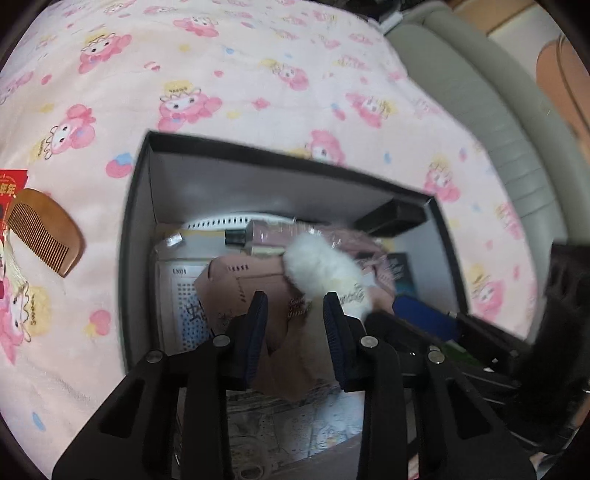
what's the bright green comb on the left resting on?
The comb is brown, and it's on the printed cloth.
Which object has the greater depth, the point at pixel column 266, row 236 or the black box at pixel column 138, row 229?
point at pixel column 266, row 236
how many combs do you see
One
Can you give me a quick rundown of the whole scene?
An open box with a dark rim sits on a pale cloth printed with pink cartoon characters, and it holds assorted items including a fluffy white thing and some brownish-pink fabric. A wooden comb lies on the cloth to the left, and black gripper fingers reach in from the bottom. A grey-green padded chair back is visible at the upper right.
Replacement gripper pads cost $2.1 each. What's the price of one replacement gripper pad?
One replacement gripper pad costs $2.1.
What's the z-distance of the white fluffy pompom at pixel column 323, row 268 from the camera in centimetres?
14.7
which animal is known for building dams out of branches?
The beaver
